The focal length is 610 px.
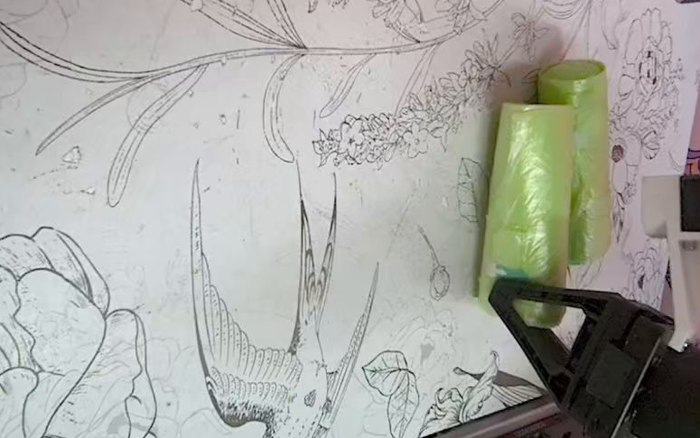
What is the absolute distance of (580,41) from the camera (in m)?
0.455

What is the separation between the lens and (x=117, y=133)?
23.7cm

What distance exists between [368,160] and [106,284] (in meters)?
0.146

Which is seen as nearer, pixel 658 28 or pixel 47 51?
pixel 47 51

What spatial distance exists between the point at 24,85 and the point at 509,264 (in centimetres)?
29.2

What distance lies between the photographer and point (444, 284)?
0.398m

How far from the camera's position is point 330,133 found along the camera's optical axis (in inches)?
12.12

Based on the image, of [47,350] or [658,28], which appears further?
[658,28]

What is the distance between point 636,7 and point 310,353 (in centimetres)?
40.2

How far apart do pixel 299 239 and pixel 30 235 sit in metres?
0.124

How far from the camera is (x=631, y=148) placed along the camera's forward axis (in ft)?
1.810

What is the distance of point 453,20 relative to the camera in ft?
1.157

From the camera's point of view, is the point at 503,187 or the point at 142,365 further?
the point at 503,187

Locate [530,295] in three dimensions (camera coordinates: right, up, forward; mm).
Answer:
(111, -43, 376)

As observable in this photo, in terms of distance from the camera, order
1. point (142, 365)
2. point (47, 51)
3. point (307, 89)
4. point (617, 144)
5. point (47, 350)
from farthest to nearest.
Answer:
point (617, 144) → point (307, 89) → point (142, 365) → point (47, 350) → point (47, 51)

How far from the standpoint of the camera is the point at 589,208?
42.6 centimetres

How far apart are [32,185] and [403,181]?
195 millimetres

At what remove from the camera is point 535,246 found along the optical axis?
1.275ft

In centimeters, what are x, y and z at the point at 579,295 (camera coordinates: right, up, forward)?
(13.1, -3.9, 34.8)

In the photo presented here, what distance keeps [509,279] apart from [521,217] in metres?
0.039

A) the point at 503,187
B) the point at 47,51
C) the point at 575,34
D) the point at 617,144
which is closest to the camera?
the point at 47,51

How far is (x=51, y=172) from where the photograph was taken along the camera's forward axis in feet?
0.734

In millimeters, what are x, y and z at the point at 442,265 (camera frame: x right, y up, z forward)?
(59, -26, 392)
